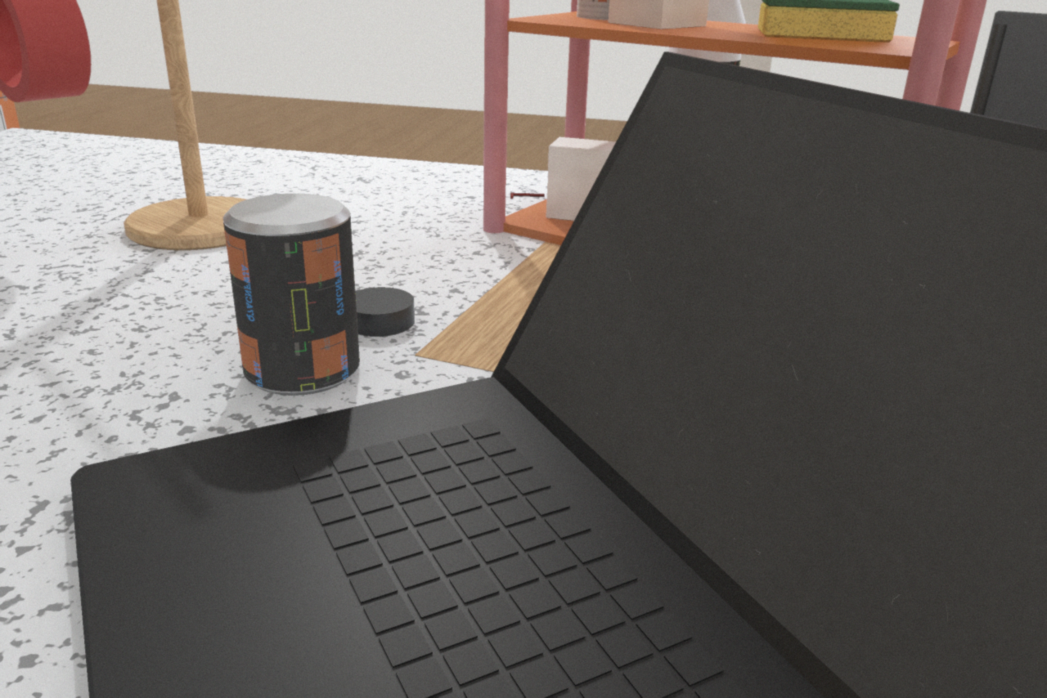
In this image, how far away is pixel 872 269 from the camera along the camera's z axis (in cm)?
34.9

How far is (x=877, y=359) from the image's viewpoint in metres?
0.335

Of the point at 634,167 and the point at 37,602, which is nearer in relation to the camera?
the point at 37,602

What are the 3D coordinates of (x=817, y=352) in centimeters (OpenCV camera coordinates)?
(12.4, 0.2, 35.7)

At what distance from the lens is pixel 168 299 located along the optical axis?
0.657m

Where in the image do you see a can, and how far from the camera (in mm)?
[294, 292], 493 mm

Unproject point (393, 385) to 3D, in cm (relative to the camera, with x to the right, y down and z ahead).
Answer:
(-8.3, 2.3, 54.2)

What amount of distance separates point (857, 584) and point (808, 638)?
2.9 cm

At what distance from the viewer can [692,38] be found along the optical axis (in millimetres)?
659

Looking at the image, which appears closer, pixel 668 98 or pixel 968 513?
pixel 968 513

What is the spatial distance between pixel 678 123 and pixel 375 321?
0.837 feet

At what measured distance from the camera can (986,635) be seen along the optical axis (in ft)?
0.908

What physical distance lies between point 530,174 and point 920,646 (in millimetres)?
815

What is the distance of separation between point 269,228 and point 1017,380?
0.373 m

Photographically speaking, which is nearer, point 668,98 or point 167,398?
point 668,98

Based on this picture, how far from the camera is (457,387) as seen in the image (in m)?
0.518

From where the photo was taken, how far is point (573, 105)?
35.17 inches

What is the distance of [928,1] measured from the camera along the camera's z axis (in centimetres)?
55.7
